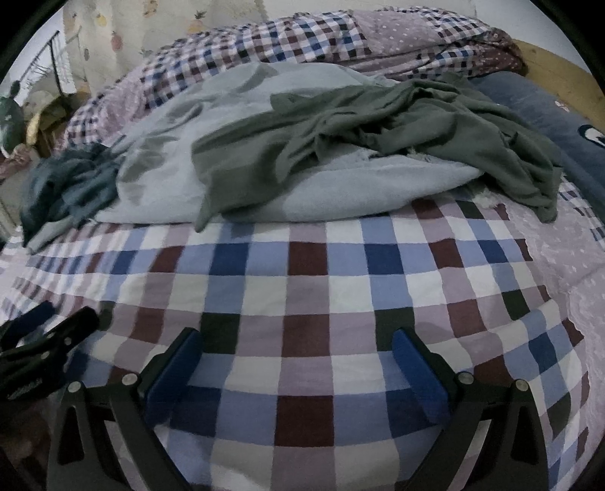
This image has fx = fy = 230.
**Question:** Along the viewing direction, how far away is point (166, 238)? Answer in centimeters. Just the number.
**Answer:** 15.7

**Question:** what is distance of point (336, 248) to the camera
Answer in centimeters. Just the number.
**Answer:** 14.5

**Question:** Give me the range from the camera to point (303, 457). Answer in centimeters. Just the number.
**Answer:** 6.5

